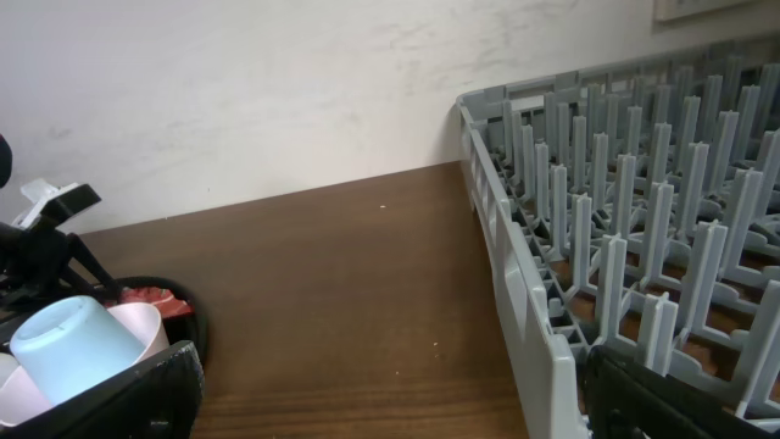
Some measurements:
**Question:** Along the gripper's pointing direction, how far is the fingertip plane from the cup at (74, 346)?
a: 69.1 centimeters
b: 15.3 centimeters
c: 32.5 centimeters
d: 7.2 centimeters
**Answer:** b

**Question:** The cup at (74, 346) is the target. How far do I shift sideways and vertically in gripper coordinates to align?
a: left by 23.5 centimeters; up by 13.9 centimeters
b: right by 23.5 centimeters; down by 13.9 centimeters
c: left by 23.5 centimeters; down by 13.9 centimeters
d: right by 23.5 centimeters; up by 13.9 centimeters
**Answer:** c

